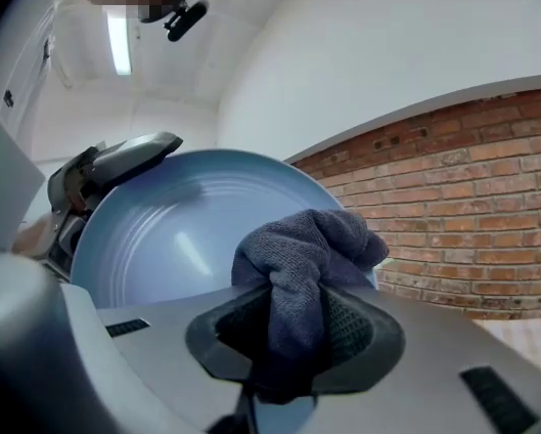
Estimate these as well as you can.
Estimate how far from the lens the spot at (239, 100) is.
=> 66.1 inches
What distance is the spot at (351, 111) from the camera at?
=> 19.9 inches
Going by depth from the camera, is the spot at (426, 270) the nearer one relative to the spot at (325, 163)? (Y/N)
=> Y
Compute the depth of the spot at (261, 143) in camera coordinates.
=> 49.0 inches
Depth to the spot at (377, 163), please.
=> 23.2 inches
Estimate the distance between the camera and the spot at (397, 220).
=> 21.5 inches
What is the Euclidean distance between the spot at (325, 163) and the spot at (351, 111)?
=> 15.0 inches
